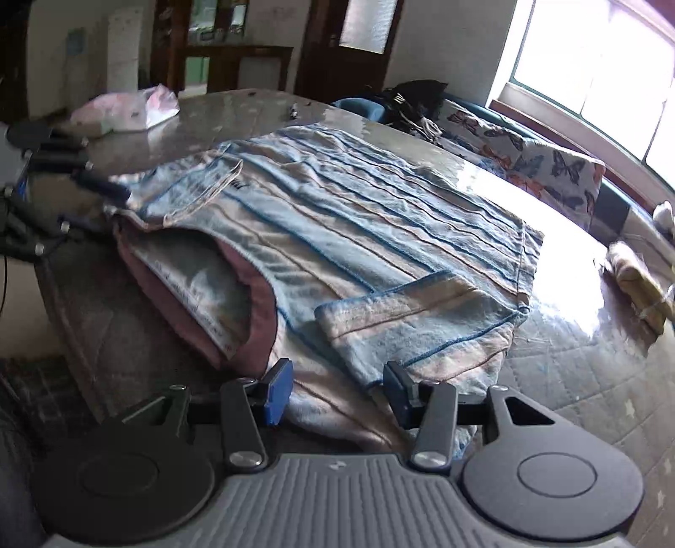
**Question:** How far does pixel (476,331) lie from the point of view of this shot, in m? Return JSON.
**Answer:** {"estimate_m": 0.21}

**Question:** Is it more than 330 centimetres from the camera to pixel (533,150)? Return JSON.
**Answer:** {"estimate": false}

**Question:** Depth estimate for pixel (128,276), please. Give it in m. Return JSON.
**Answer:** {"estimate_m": 0.19}

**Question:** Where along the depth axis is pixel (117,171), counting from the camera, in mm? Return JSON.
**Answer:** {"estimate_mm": 302}

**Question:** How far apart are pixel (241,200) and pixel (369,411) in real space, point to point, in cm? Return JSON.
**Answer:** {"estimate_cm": 22}

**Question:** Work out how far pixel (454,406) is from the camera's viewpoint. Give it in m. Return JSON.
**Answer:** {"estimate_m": 0.08}

